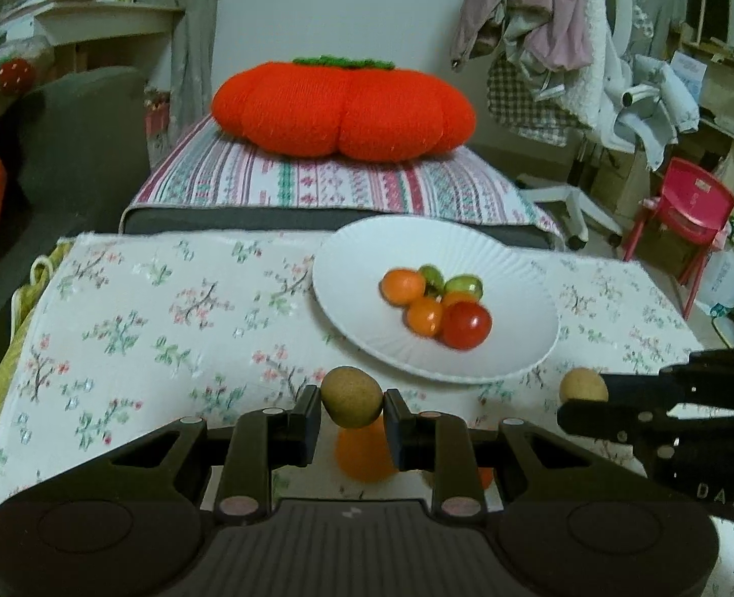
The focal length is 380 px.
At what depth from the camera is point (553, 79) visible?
84.8cm

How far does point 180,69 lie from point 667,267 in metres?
2.373

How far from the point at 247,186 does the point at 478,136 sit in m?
1.746

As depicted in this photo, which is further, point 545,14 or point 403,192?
point 545,14

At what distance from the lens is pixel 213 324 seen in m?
0.287

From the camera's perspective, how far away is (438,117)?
40.6 centimetres

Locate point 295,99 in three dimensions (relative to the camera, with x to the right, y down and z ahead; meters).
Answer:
(-0.078, -0.224, 0.377)

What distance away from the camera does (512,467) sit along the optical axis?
0.252 feet

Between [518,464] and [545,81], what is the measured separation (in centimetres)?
111.8

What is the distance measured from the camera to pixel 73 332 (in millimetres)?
238

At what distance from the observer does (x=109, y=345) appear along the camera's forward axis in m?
0.246

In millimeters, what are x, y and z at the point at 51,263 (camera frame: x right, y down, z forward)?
(-308, -38, 273)

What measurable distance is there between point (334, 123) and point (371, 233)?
0.447ft

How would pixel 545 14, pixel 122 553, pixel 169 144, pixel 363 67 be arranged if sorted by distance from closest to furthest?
pixel 122 553 → pixel 363 67 → pixel 545 14 → pixel 169 144

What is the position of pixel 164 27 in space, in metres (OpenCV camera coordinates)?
(-0.856, -1.189, 1.145)

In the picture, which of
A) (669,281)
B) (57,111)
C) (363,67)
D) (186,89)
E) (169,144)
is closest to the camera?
(57,111)

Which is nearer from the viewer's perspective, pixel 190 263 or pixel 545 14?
pixel 190 263

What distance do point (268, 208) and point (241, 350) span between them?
181mm

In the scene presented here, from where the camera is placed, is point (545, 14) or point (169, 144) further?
point (169, 144)

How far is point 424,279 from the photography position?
321 millimetres

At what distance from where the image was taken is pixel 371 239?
361mm

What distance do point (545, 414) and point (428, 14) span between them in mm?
1838

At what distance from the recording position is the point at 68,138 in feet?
1.012
